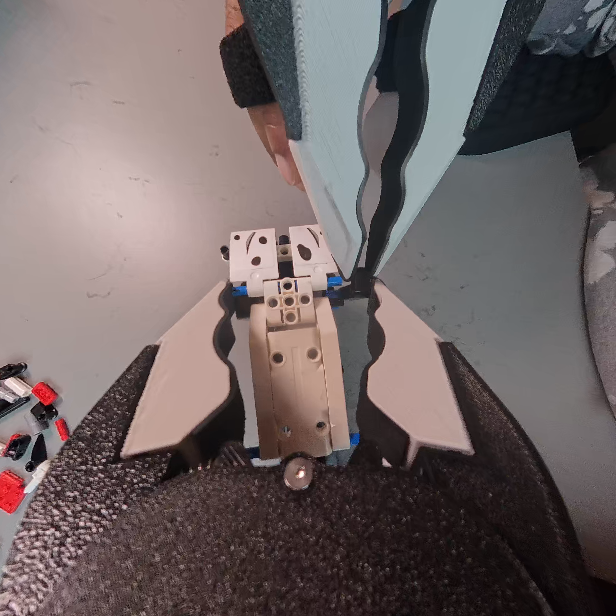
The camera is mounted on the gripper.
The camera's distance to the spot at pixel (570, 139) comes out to 23.3 centimetres.
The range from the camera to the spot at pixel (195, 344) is 8.9 centimetres.
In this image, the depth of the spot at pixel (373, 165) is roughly 14.6 centimetres.
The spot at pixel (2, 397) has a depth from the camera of 18.7 centimetres.
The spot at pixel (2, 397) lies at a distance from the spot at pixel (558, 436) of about 41.4 centimetres.
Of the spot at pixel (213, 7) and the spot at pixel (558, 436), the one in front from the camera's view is the spot at pixel (558, 436).
